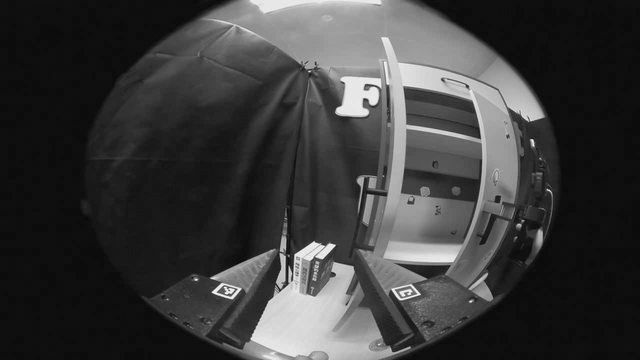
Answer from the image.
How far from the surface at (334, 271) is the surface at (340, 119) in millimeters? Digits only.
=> 895
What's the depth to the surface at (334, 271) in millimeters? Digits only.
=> 733
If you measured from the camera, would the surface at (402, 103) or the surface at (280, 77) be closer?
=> surface at (402, 103)
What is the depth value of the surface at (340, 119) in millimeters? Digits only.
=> 722
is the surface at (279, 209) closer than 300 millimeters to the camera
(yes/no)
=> No
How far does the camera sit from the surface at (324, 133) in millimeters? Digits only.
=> 757
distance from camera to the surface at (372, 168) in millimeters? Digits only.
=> 686
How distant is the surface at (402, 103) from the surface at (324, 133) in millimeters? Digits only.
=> 636
